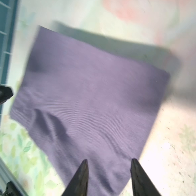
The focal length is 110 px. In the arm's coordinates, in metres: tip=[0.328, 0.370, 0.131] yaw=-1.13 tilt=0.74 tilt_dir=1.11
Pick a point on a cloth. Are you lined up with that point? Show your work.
Cloth: at (93, 99)
Going straight down, the gripper lands at: (138, 136)
Error right in the image: about -0.076 m
Error up in the image: about 0.059 m
Image right, in the arm's axes = (cos(yaw), sin(yaw)) = (cos(-1.13), sin(-1.13)) = (0.427, -0.904)
Image up, in the arm's axes = (-sin(yaw), cos(yaw)) = (0.904, 0.427)
Move = error right * image right + error up * image up = -0.076 * (0.427, -0.904) + 0.059 * (0.904, 0.427) = (0.021, 0.094) m
New position = tip + move = (0.328, 0.370) + (0.021, 0.094) = (0.349, 0.464) m
Distance to move = sqrt(0.021^2 + 0.094^2) = 0.096 m
Lined up (within 0.02 m)? 0.096 >= 0.02, so no
